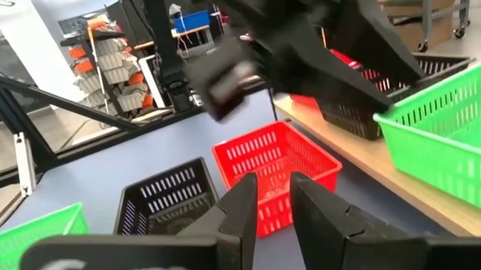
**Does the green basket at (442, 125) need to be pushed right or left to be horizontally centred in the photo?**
left

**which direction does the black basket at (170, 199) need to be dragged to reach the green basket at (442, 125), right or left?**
right

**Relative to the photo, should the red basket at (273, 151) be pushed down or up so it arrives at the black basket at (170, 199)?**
down

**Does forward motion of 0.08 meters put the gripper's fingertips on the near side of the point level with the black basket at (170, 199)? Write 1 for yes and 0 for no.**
1

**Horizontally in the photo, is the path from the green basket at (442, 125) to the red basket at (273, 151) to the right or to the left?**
left

